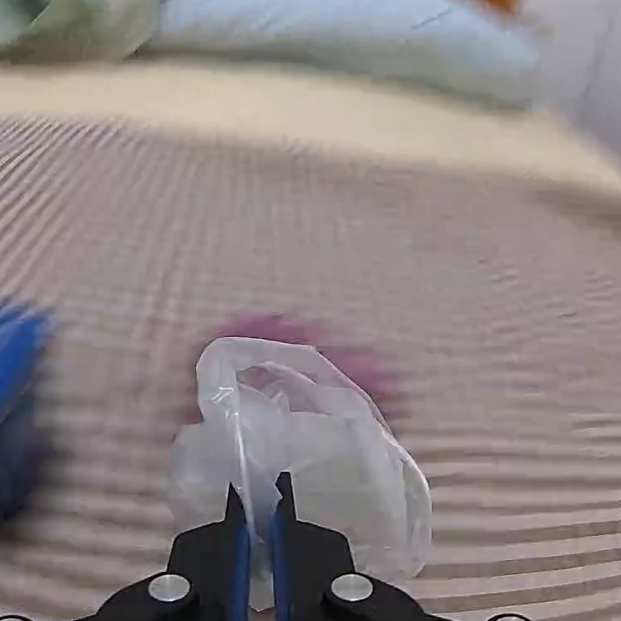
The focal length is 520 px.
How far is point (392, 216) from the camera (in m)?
0.383
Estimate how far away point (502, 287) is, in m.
0.328
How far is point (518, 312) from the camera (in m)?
0.305
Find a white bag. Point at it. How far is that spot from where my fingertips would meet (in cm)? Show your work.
Where the fingertips would meet: pixel (266, 500), depth ≈ 12.9 cm
White bag: pixel (275, 408), depth ≈ 13.1 cm
Forward = object depth - fingertip depth = 13.1 - 12.9 = 0.2 cm
Right of the fingertips ≈ 0.2 cm
Down from the fingertips ≈ -2.4 cm
Straight-line distance = sqrt(forward^2 + right^2 + down^2) = sqrt(0.2^2 + 0.2^2 + (-2.4)^2) = 2.4 cm
